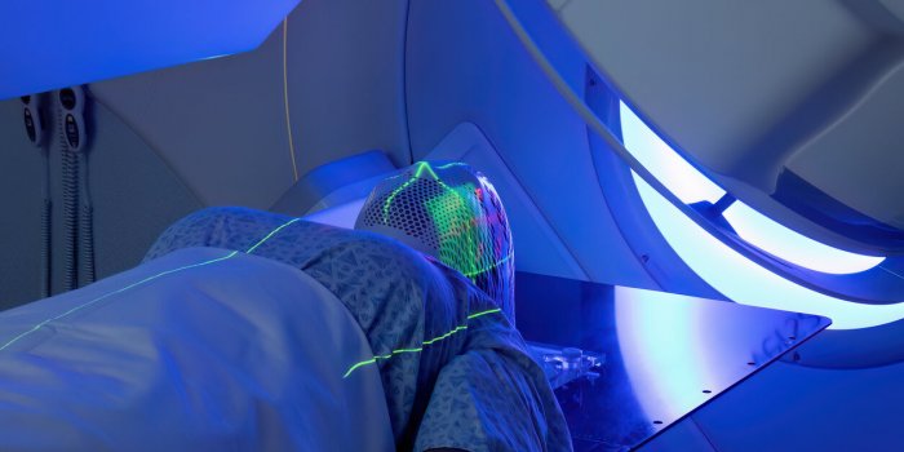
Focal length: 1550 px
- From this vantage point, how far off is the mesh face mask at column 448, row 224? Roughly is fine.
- Approx. 252 centimetres
